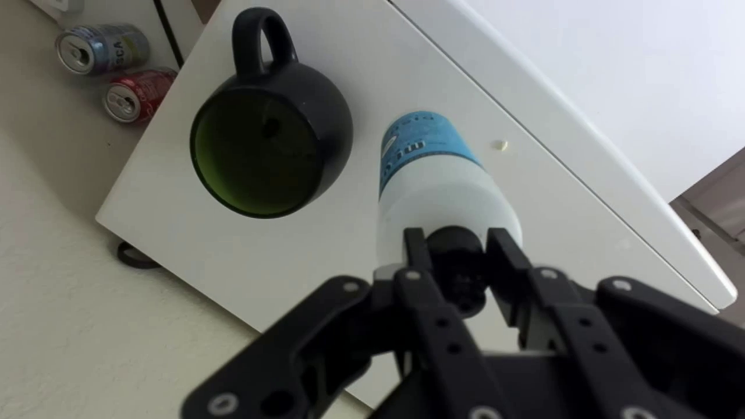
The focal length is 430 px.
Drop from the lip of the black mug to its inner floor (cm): 9.8
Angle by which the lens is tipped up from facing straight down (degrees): 27
